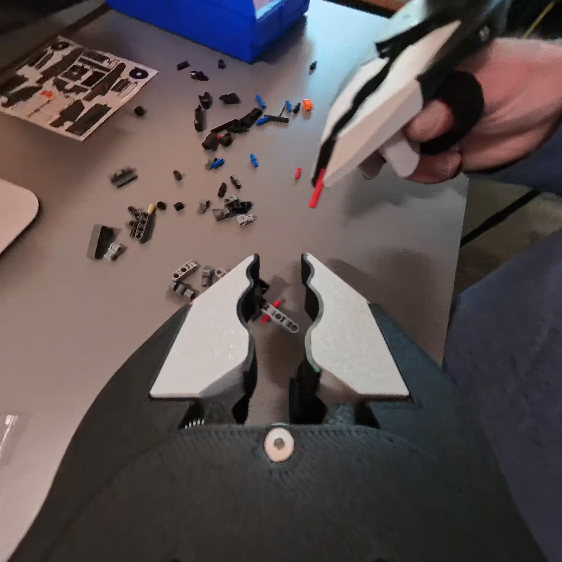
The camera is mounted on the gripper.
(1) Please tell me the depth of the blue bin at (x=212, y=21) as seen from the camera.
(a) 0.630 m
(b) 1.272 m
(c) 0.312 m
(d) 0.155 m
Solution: c
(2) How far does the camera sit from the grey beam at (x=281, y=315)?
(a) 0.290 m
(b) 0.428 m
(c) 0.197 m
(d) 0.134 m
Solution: c
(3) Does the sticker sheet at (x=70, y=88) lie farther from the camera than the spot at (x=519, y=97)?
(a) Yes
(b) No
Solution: a
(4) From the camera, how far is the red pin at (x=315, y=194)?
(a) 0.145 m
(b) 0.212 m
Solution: a
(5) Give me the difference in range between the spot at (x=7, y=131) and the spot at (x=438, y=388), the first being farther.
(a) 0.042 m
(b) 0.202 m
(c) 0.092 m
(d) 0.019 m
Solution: b
